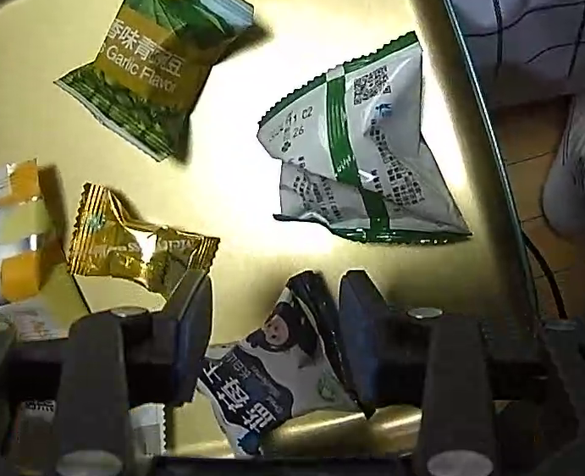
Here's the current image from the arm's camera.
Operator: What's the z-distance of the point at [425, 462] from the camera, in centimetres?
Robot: Somewhere near 6.2 cm.
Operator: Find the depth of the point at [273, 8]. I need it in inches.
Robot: Approximately 8.5 in.
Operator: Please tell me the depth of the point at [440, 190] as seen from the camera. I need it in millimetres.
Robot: Around 191 mm.
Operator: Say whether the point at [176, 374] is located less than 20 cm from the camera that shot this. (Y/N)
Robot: Y
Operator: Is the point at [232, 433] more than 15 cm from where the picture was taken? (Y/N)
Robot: Y
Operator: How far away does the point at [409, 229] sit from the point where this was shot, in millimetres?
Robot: It's about 204 mm away.
